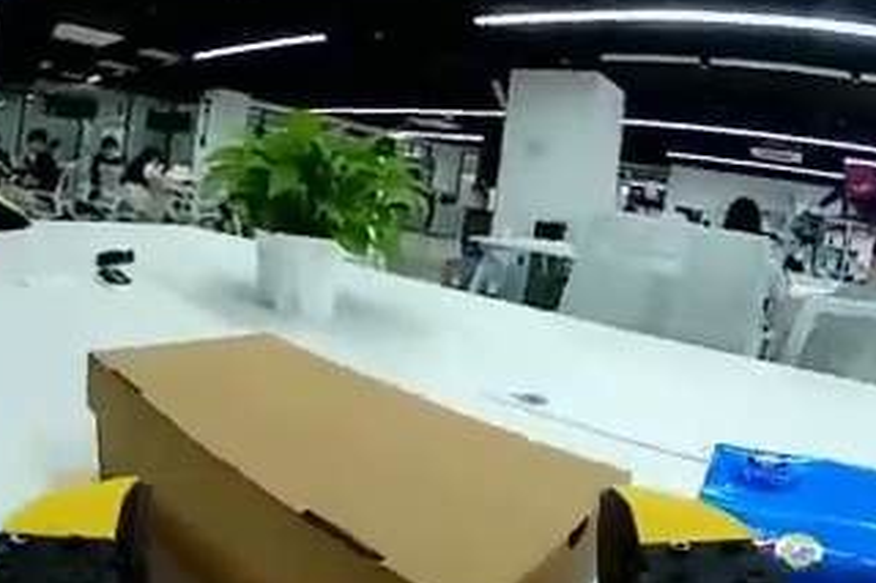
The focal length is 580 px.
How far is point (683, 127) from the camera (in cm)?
508.8
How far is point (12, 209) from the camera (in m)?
0.364
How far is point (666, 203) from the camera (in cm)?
519.1
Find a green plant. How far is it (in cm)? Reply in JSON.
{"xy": [305, 179], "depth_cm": 88.9}
